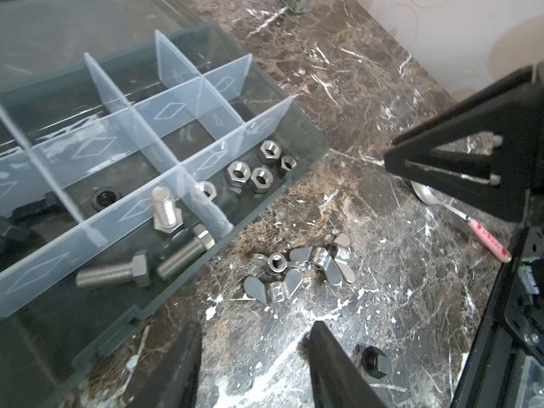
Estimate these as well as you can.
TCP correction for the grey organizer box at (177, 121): 8 centimetres left / 5 centimetres up
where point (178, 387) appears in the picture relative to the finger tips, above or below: below
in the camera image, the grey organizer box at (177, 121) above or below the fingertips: above
